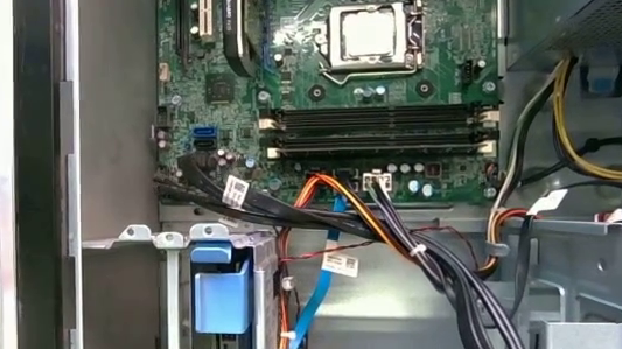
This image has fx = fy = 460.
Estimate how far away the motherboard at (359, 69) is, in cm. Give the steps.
Actual size ~ 24.0 cm
Edge pixels: (159, 69), (497, 69)
Size in pixels = 497 - 159 = 338 px
Distance from the camera = focal length * actual size / size in pixels = 460 * 24.0 / 338 = 32.7 cm
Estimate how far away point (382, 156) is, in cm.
32.2
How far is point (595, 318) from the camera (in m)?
0.204
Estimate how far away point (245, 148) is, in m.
0.340
